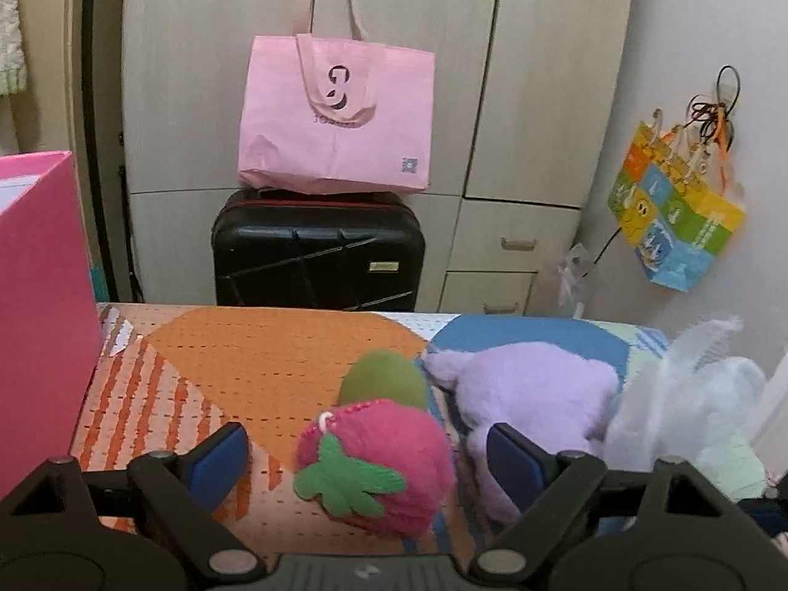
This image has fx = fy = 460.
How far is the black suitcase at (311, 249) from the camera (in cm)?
76.0
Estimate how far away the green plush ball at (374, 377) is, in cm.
19.1
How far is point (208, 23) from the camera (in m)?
0.66
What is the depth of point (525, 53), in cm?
78.5
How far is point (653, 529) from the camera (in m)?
0.06
